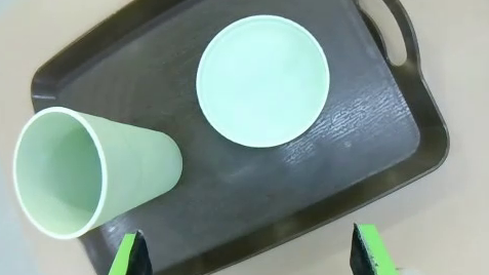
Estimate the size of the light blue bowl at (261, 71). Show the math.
Real size: about 11.4 cm
Edges: (263, 15), (263, 147)
Size in the image = 147 - 15 = 132 px
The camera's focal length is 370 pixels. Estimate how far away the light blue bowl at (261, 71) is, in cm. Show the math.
Distance from the camera = focal length * real size / size in the image = 370 * 11.4 / 132 = 32.0 cm
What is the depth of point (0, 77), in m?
0.415
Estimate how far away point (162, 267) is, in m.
0.374
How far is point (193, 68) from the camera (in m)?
0.376
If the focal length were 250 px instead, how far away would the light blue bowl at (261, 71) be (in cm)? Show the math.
Distance from the camera = focal length * real size / size in the image = 250 * 11.4 / 132 = 21.6 cm
